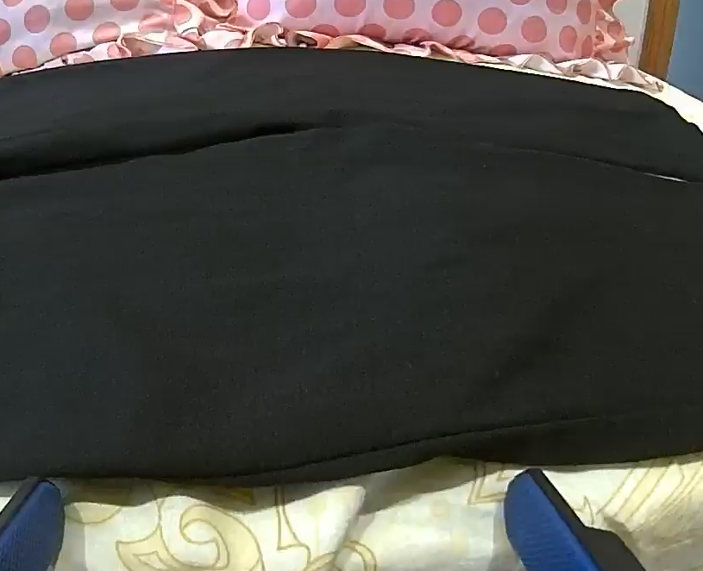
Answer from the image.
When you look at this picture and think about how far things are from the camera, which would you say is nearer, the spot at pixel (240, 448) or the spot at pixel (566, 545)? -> the spot at pixel (566, 545)
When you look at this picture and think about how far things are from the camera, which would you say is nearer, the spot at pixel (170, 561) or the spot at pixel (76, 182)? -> the spot at pixel (170, 561)
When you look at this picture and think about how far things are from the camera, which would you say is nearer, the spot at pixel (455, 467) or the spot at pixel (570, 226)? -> the spot at pixel (455, 467)
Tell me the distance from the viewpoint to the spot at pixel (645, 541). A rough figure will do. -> approximately 113 mm
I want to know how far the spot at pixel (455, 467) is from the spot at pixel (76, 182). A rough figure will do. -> approximately 194 mm
